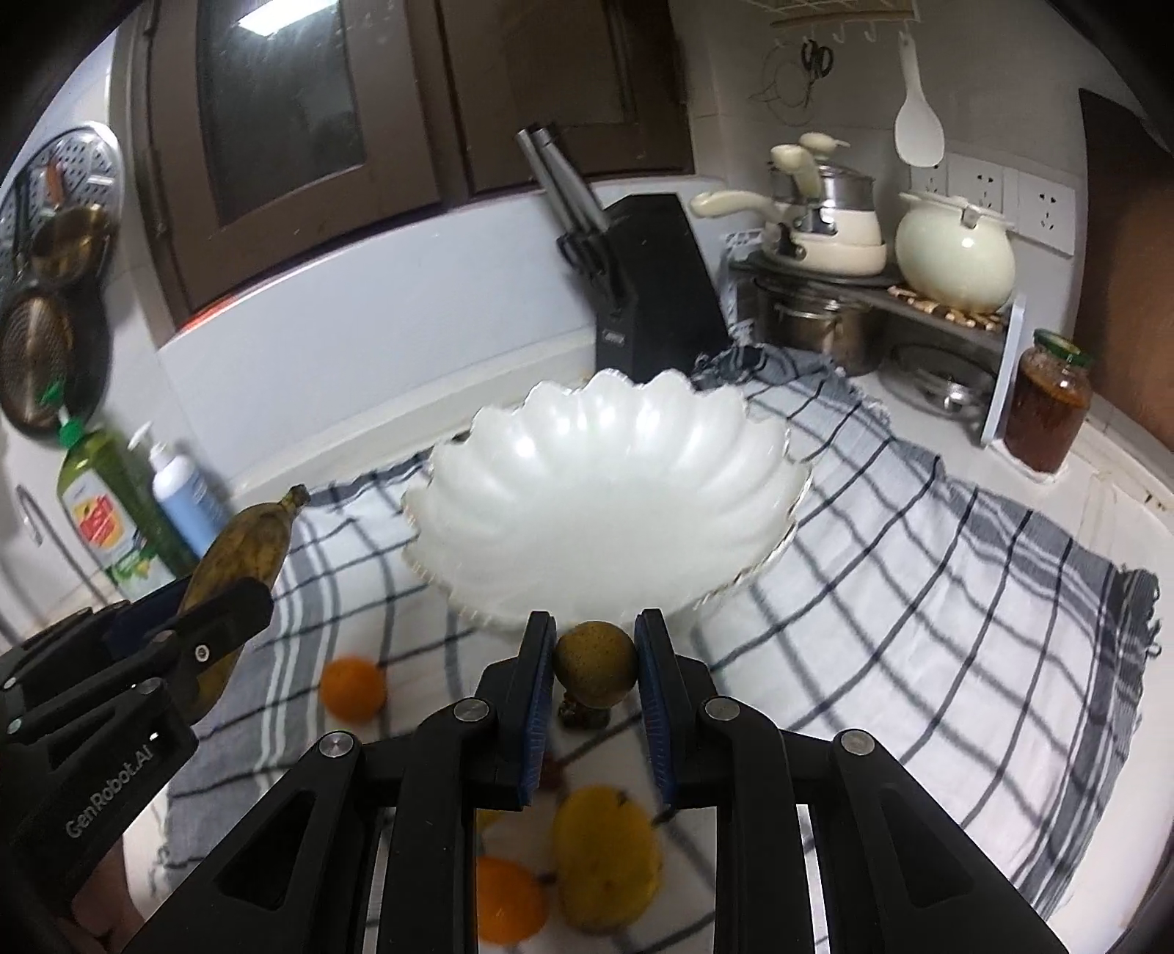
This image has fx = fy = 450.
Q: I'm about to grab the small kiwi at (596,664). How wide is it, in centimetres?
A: It measures about 2.1cm.
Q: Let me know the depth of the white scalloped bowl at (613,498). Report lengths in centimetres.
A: 38.2cm or so.
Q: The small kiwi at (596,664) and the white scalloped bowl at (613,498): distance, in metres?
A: Somewhere around 0.279m.
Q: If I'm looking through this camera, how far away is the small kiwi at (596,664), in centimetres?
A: I'd estimate 10.7cm.
